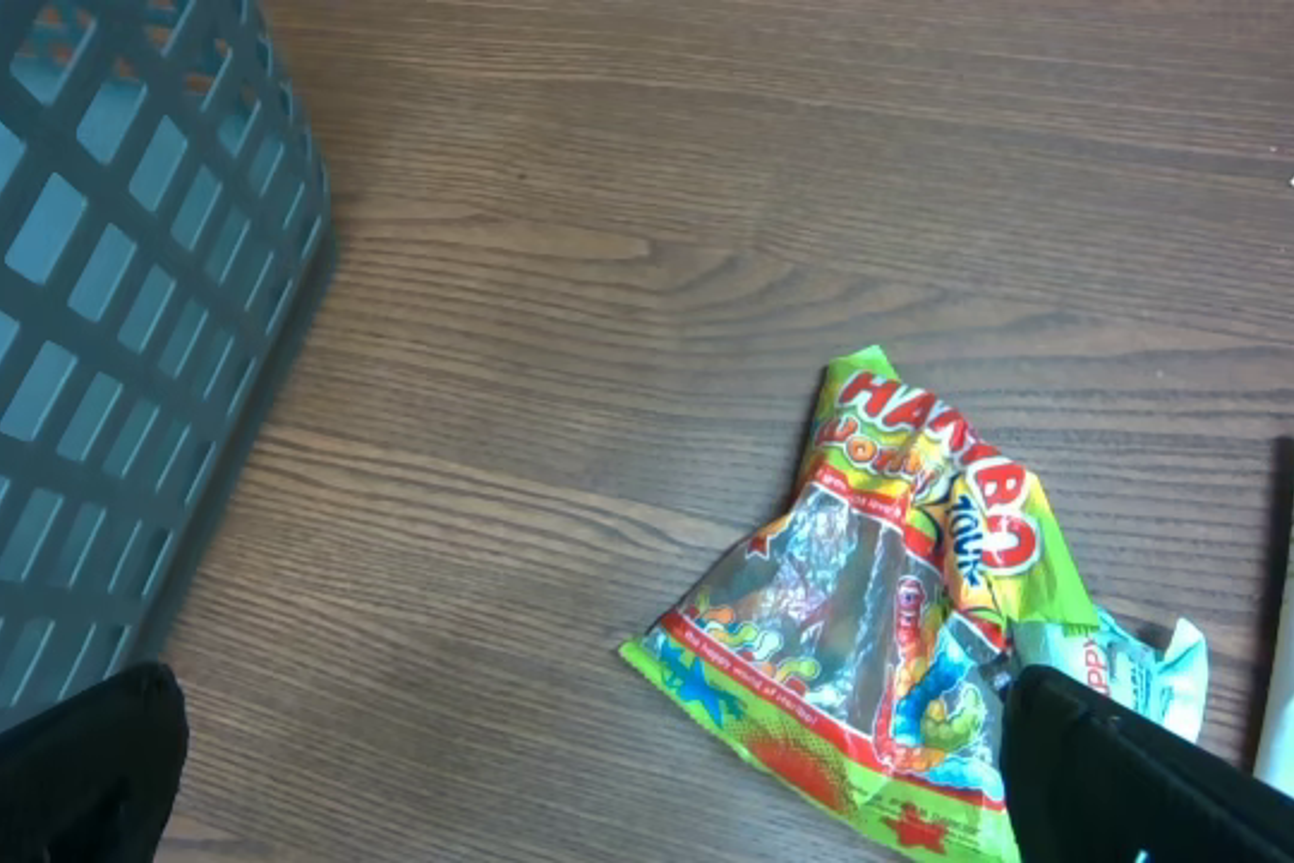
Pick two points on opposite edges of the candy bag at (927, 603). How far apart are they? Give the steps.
Actual span ≈ 13.4 cm
Opposite edges: (794, 786), (1024, 473)
Apparent span = sqrt((1024 - 794)^2 + (786 - 473)^2) = 388 px
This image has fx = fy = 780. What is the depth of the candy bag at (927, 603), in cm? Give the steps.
Distance = focal length * actual span / apparent span = 780 * 13.4 / 388 = 26.9 cm
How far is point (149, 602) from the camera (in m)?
0.289
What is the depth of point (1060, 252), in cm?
34.1
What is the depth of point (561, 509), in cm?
32.7
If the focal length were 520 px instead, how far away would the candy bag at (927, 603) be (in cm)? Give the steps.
Distance = focal length * actual span / apparent span = 520 * 13.4 / 388 = 18.0 cm
